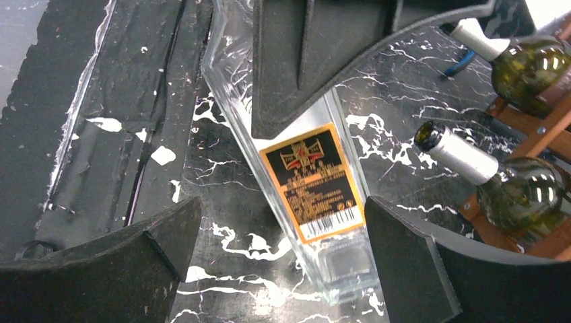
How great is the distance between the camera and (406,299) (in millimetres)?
100

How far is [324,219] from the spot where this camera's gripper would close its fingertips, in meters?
0.048

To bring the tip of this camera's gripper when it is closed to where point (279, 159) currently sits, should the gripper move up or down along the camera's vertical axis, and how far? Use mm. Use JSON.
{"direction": "up", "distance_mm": 22}

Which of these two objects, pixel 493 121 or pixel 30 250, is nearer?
pixel 30 250

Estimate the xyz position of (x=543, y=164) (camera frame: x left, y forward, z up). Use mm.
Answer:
(-231, 259, 0)

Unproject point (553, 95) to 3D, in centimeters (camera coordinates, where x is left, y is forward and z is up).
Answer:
(-27.8, 30.0, 7.1)

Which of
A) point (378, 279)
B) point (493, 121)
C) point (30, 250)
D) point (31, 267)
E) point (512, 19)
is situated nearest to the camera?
point (31, 267)

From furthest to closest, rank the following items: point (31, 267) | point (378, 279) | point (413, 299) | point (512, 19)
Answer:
point (378, 279) → point (512, 19) → point (413, 299) → point (31, 267)

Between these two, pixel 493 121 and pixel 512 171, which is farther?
pixel 493 121

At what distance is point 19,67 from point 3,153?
3.25 inches

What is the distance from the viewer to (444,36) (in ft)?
1.379

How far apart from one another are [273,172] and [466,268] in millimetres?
119

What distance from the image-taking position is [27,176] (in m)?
0.243

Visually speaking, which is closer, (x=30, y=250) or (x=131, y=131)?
(x=30, y=250)

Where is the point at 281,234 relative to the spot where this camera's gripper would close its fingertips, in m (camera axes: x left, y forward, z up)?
(0.003, 0.134, -0.049)

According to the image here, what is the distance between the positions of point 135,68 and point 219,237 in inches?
7.55

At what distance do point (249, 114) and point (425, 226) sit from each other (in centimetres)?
10.9

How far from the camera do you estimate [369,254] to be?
0.201m

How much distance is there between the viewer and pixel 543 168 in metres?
0.254

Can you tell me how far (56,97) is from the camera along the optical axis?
26.6cm

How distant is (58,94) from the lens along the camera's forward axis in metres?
0.267

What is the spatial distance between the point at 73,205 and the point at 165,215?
194 millimetres

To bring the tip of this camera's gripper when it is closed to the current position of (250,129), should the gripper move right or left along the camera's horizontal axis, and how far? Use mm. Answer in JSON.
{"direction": "left", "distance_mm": 19}

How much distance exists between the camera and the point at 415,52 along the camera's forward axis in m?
0.397

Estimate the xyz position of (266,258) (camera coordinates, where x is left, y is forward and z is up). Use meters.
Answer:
(0.018, 0.274, -0.088)

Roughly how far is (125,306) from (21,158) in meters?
0.251

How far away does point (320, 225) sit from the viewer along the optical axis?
0.188 meters
